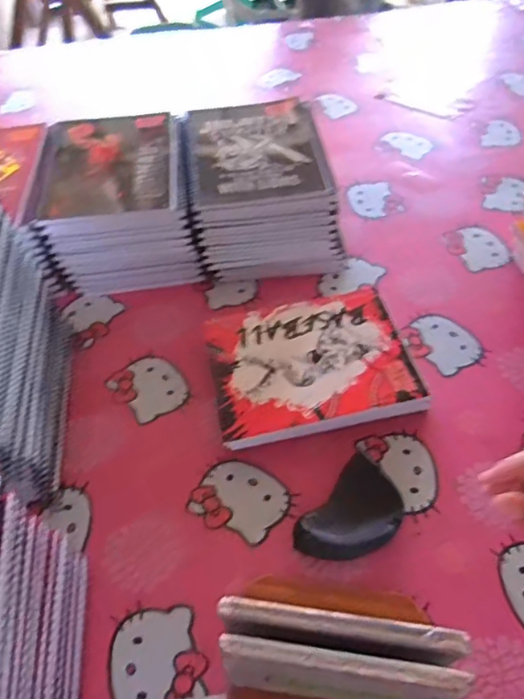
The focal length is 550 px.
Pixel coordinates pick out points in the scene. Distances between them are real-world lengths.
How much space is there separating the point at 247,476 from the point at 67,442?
183 millimetres

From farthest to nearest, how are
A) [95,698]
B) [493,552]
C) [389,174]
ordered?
[389,174], [493,552], [95,698]

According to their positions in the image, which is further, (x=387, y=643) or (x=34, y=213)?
(x=34, y=213)

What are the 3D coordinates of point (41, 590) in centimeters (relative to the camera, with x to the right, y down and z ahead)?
(-15.2, 16.6, 37.7)

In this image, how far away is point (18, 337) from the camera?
1.552 ft

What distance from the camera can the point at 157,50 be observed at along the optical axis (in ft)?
3.569

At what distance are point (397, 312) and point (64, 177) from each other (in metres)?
0.406

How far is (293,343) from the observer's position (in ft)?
1.854

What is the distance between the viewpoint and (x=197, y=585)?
1.506 feet

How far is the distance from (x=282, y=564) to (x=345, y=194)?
50.5cm

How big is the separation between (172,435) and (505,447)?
12.75 inches

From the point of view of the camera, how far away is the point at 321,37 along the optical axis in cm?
110.2

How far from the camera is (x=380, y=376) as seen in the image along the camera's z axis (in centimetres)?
53.2

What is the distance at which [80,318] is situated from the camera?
64.1 cm

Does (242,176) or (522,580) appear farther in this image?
(242,176)

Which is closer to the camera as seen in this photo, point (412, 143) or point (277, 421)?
point (277, 421)

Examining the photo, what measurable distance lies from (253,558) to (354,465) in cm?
11.9

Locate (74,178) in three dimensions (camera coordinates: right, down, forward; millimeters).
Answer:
(-207, -188, 604)

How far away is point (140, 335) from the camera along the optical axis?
2.028 ft

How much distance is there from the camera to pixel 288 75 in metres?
0.987

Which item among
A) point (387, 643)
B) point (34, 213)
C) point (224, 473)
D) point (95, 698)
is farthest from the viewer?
point (34, 213)

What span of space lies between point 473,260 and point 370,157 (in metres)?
0.243

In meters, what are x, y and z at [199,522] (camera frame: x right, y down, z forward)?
(-0.056, 0.156, 0.492)
